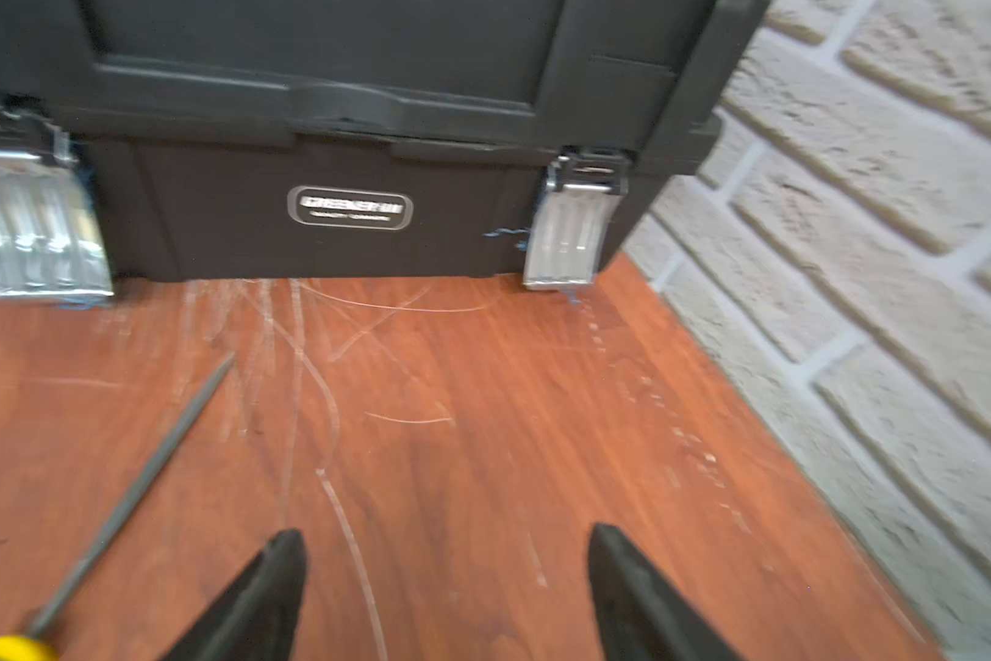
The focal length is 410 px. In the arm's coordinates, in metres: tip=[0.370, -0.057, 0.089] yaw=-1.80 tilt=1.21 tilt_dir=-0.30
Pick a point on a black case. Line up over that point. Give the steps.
Black case: at (231, 80)
Where the gripper would land: (409, 619)
Offset right in the image ≈ -0.092 m
Offset up in the image ≈ 0.140 m
Image right, in the arm's axes = (cos(yaw), sin(yaw)) = (cos(-1.80), sin(-1.80)) = (-0.227, -0.974)
Image up, in the arm's axes = (-sin(yaw), cos(yaw)) = (0.974, -0.227)
Move = offset right * image right + offset up * image up = -0.092 * (-0.227, -0.974) + 0.140 * (0.974, -0.227) = (0.157, 0.058) m
Target = tip + move = (0.370, -0.057) + (0.157, 0.058) = (0.527, 0.001) m
Distance to move = sqrt(0.157^2 + 0.058^2) = 0.167 m
Lined up before the move (within 0.02 m)? 0.167 >= 0.02, so no
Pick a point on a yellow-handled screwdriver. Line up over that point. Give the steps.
Yellow-handled screwdriver: at (19, 657)
Where the gripper would land: (409, 619)
Offset right in the image ≈ -0.114 m
Offset up in the image ≈ -0.015 m
Image right, in the arm's axes = (cos(yaw), sin(yaw)) = (cos(-1.80), sin(-1.80)) = (-0.227, -0.974)
Image up, in the arm's axes = (-sin(yaw), cos(yaw)) = (0.974, -0.227)
Move = offset right * image right + offset up * image up = -0.114 * (-0.227, -0.974) + (-0.015) * (0.974, -0.227) = (0.011, 0.114) m
Target = tip + move = (0.370, -0.057) + (0.011, 0.114) = (0.381, 0.057) m
Distance to move = sqrt(0.011^2 + 0.114^2) = 0.115 m
Lined up before the move (within 0.02 m)? 0.115 >= 0.02, so no
